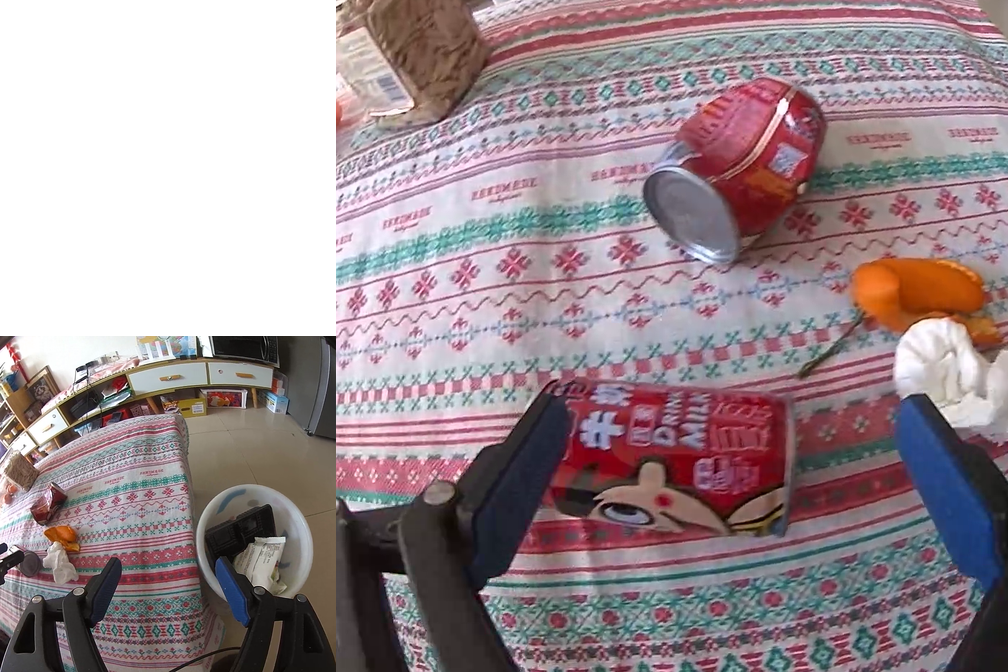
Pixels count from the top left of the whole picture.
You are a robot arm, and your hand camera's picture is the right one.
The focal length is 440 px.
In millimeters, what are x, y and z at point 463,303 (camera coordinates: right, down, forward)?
(-103, -13, 201)

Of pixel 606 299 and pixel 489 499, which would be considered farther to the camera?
pixel 606 299

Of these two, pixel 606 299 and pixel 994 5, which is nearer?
pixel 606 299

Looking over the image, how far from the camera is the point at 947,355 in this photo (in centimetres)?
14.7

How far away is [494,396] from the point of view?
0.18 m

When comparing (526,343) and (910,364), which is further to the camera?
(526,343)

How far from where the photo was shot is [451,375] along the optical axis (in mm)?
190

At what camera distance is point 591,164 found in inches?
8.82

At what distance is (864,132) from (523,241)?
193mm

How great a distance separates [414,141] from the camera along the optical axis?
0.25m

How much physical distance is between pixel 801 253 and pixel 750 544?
0.420ft

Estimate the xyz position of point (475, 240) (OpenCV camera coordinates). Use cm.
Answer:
(-10.4, -4.6, 21.2)

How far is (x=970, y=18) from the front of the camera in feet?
0.82

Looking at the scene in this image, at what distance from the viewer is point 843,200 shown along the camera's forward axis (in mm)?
199

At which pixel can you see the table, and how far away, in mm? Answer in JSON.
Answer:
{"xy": [388, 229], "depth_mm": 226}

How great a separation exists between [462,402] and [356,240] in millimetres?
145

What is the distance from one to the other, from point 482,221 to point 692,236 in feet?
0.38

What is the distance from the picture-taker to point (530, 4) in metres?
0.28
